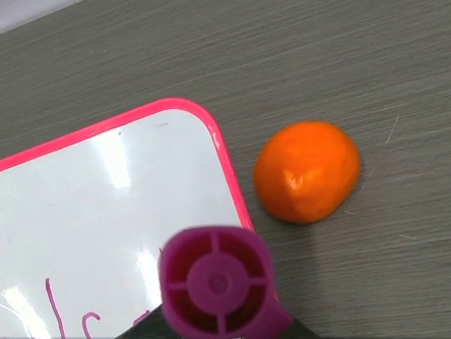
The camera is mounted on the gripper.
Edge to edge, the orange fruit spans 81 millimeters.
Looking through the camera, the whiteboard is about 221 millimeters away.
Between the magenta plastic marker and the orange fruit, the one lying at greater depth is the orange fruit.
